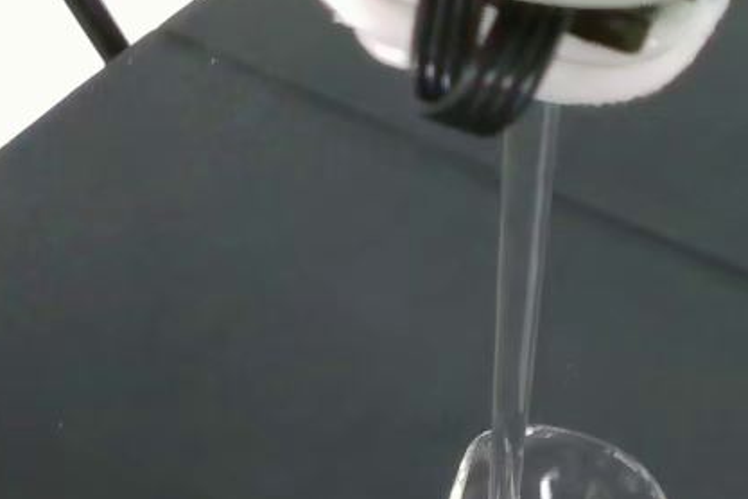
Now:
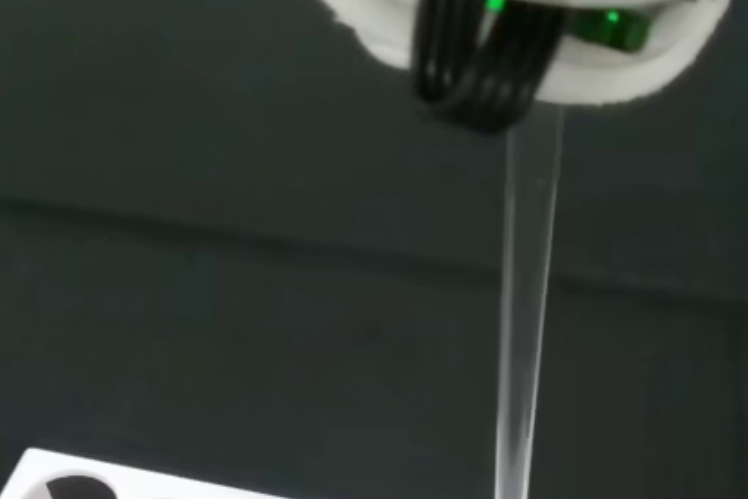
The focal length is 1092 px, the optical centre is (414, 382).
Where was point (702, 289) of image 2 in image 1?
out of view
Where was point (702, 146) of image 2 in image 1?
out of view
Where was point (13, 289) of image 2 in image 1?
[714, 361]
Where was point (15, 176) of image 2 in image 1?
[706, 233]
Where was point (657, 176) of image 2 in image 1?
out of view
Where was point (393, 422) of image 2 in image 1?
out of view
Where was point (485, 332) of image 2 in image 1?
out of view
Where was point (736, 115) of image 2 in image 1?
out of view
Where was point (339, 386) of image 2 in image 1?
out of view
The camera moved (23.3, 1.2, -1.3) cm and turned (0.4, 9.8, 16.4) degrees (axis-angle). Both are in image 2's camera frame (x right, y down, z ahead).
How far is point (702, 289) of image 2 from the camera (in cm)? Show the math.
Match in image 1: out of view, so can't triangulate
Depth ≈ 53.9 cm
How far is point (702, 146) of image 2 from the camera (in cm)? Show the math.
Match in image 1: out of view, so can't triangulate
Depth ≈ 61.1 cm
